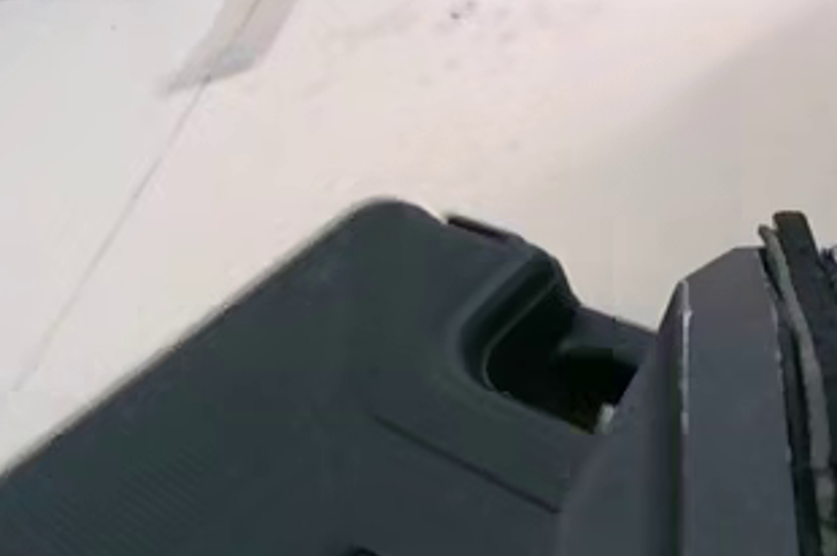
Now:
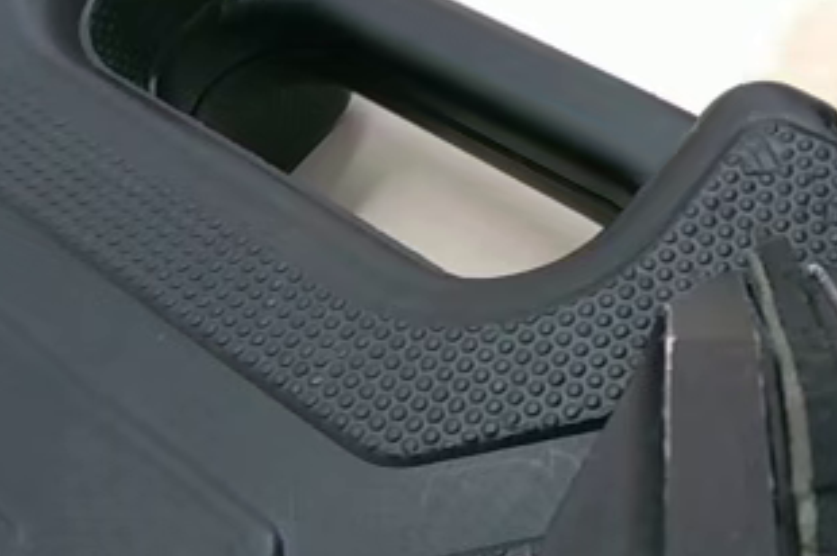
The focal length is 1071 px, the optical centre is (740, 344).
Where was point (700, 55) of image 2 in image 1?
out of view
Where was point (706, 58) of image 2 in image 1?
out of view
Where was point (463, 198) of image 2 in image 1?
hidden
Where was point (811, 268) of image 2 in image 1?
on the gripper
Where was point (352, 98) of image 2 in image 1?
hidden
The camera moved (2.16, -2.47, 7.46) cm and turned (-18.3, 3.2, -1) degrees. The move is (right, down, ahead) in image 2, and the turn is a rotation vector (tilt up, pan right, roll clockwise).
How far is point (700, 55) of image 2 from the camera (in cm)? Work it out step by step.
Same point in image 1: out of view, so can't triangulate
Depth by eye ≈ 18.9 cm
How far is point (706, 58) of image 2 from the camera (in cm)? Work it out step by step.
Same point in image 1: out of view, so can't triangulate
Depth by eye ≈ 18.9 cm
